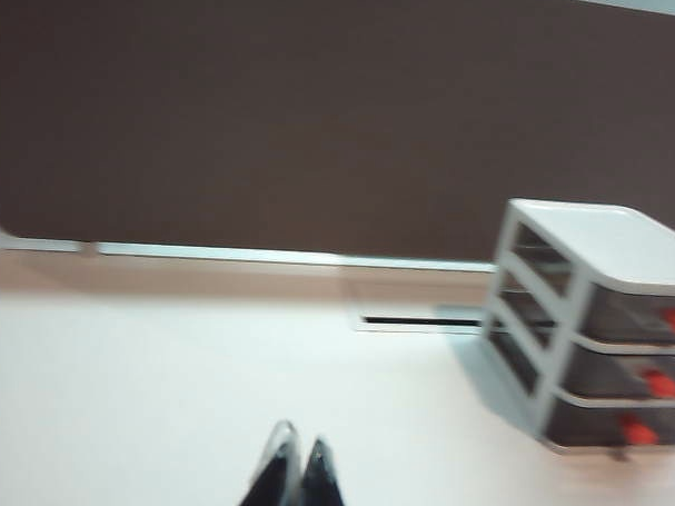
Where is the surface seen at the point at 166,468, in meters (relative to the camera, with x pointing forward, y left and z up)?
(0.351, 0.118, -0.149)

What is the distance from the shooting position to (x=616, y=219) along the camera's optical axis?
458 millimetres

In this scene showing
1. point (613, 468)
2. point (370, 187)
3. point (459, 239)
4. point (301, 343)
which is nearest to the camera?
point (613, 468)

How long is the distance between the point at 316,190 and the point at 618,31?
376 millimetres

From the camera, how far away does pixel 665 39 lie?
1.831ft

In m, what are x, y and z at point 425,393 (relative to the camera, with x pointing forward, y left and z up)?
(0.452, -0.079, -0.126)

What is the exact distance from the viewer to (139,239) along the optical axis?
0.609 m

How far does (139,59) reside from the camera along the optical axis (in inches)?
20.37

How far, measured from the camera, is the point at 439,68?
0.550 metres

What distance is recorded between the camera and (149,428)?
15.07 inches

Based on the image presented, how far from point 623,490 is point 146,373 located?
39.1cm

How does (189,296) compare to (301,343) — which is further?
(189,296)

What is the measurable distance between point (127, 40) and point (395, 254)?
0.381 meters

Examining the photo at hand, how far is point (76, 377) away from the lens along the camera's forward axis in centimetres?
42.5

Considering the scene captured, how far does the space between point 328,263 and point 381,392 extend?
0.825ft

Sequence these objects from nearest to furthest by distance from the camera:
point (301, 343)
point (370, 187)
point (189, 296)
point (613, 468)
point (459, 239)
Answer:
point (613, 468), point (301, 343), point (189, 296), point (370, 187), point (459, 239)

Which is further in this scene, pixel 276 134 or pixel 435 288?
pixel 435 288

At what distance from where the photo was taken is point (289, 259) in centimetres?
65.7

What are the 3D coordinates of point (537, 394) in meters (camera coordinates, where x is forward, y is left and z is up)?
(0.416, -0.166, -0.117)

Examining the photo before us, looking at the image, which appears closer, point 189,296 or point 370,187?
point 189,296

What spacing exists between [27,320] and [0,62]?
0.255m

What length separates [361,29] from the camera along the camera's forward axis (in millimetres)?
526

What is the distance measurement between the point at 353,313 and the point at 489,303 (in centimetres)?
14.8
